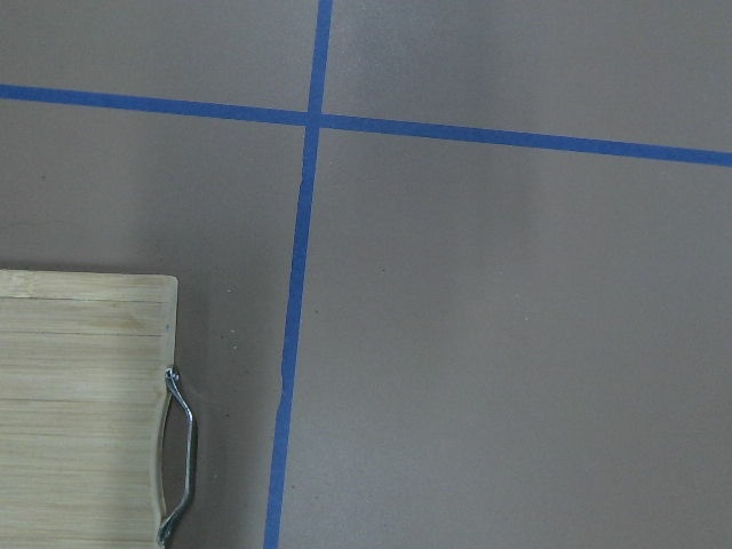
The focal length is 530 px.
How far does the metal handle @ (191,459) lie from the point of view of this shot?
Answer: 371 millimeters
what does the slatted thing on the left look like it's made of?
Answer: It looks like light-coloured wood, possibly bamboo.
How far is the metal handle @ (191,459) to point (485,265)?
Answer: 253 millimeters
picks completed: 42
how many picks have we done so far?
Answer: 42 picks are done so far.
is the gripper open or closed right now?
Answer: Can't tell, no gripper fingers are visible in this view.
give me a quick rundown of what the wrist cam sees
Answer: A plain grey surface with two blue lines crossing near the top. At the lower left, partly out of frame, is a pale slatted board-like item with a curved metal handle on its edge. The rest of the surface is mostly empty.
